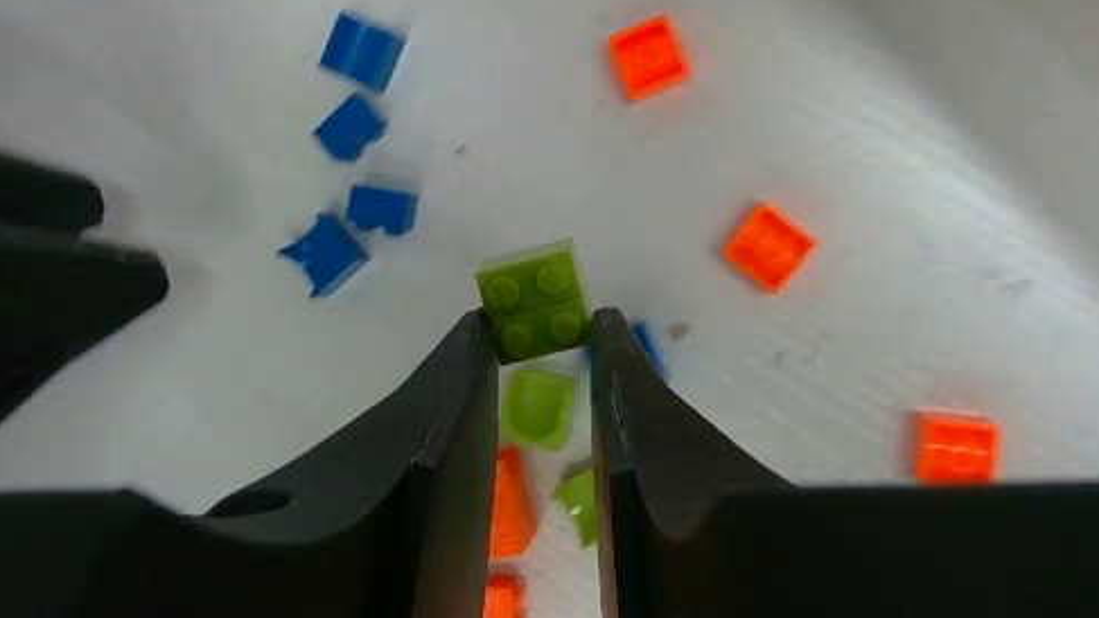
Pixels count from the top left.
Question: Counting pixel rows from the top of the image, which of the orange lego at (766, 246) or the green cube at (540, 398) has the higher row index?
Answer: The green cube

Question: Suppose the orange lego at (766, 246) is rotated so it points at the green cube at (540, 398). Does it then point left or right in the camera's view?
Answer: Left

Question: If a visual-servo error is the orange cube at (957, 445)'s pixel position minus the orange lego at (766, 246)'s, does the x part of that error point left or right?
Answer: Right

Question: To move the green cube at (540, 398) onto the spot of the orange cube at (957, 445) by the shortest path, which way does it go in the image, left or right?
Answer: Right

